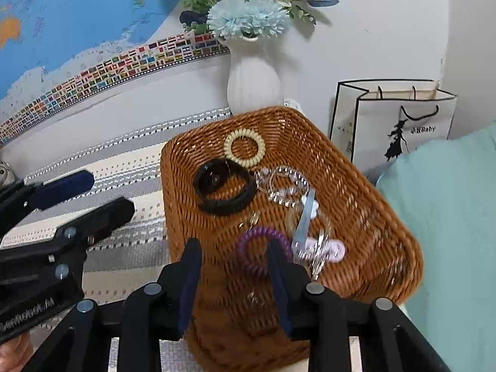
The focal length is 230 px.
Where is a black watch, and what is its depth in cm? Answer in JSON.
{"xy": [213, 173], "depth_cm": 27.2}
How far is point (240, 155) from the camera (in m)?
0.331
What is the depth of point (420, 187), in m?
0.213
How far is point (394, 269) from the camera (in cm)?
15.0
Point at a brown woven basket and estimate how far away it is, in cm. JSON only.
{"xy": [234, 336], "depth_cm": 16.0}
